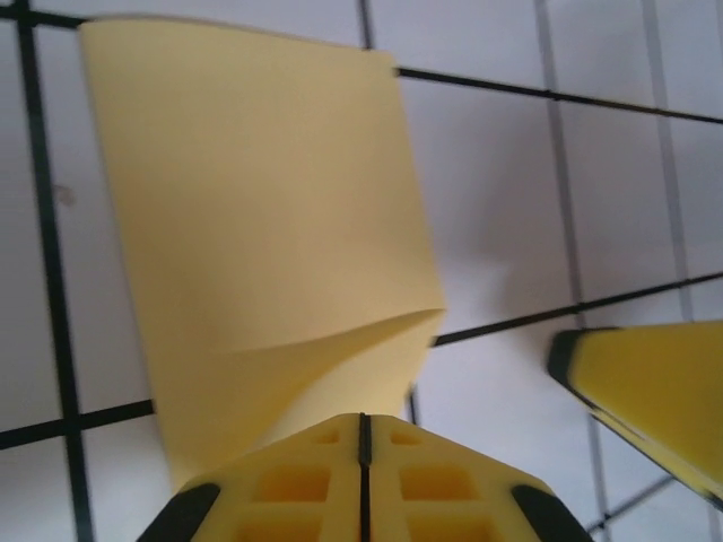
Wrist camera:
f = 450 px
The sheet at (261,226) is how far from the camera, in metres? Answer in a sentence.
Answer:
The camera sees the sheet at (261,226) at a depth of 0.134 m.
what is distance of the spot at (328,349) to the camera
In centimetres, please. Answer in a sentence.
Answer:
The range from the camera to the spot at (328,349) is 14.2 cm.
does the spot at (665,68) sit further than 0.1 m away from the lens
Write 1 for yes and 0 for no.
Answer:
1
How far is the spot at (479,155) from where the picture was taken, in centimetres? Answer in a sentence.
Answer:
The spot at (479,155) is at a depth of 18.1 cm.
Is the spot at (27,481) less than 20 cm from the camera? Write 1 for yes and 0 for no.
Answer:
1
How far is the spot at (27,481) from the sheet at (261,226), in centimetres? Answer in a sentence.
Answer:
The real-world distance between the spot at (27,481) and the sheet at (261,226) is approximately 8.5 cm.
